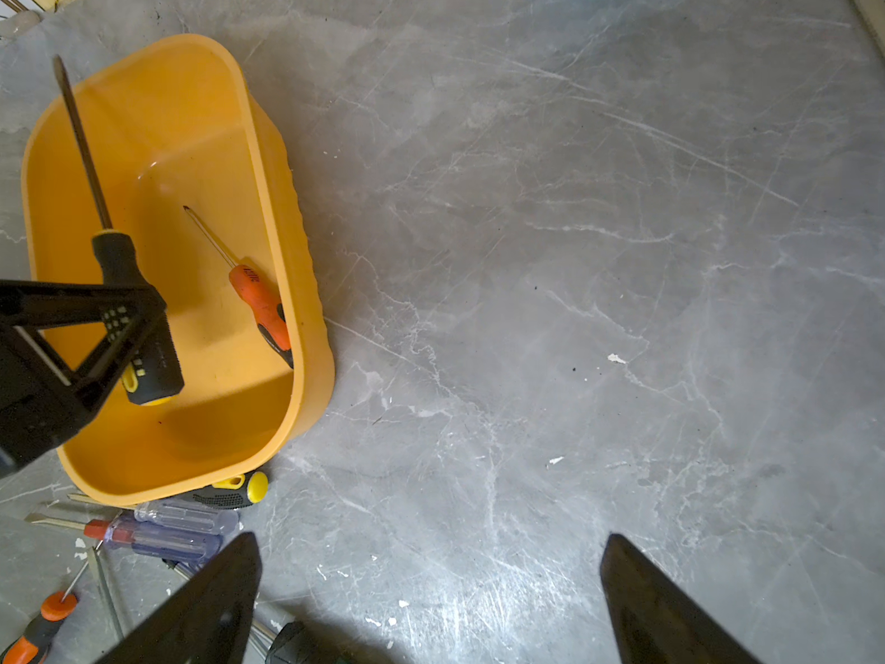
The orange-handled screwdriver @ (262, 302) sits 20 centimeters from the gripper's fingertips.
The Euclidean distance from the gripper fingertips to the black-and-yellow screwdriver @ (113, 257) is 23 centimeters.
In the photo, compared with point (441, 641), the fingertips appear higher.
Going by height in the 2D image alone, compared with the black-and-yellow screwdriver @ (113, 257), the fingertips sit lower.
